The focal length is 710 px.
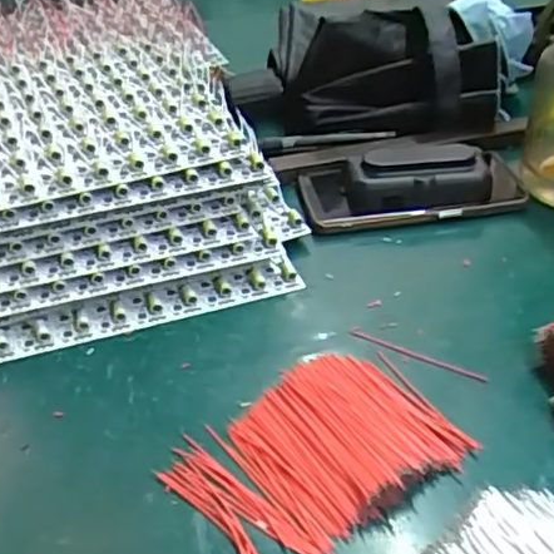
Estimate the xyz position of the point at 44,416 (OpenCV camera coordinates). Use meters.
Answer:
(-0.124, 0.075, 0.384)

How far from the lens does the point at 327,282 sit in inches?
18.44

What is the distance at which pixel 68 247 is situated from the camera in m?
0.442

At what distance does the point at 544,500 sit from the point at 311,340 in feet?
0.514

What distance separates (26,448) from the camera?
0.369 metres

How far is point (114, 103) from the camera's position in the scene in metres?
0.533

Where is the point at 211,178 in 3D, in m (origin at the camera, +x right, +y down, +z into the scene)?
(-0.042, -0.063, 0.462)

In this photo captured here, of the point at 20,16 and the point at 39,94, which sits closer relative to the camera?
the point at 39,94

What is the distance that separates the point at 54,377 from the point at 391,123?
13.38 inches

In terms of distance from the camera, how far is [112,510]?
13.25 inches

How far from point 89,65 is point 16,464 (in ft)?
1.171

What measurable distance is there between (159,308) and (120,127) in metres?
0.142

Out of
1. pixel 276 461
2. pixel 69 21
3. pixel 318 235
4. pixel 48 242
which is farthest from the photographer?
pixel 69 21

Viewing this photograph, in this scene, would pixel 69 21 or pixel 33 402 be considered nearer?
pixel 33 402

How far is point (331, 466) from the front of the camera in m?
0.338

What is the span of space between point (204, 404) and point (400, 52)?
345mm

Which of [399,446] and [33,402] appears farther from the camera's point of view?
[33,402]

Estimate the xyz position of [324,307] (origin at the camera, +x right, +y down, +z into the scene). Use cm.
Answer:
(3.0, 1.9, 44.6)

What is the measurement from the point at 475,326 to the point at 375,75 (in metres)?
0.254

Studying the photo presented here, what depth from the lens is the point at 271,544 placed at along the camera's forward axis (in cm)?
31.9

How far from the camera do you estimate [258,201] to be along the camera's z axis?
501 millimetres

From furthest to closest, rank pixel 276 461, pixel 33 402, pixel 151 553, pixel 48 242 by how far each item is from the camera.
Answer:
1. pixel 48 242
2. pixel 33 402
3. pixel 276 461
4. pixel 151 553

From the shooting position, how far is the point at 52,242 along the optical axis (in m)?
0.440
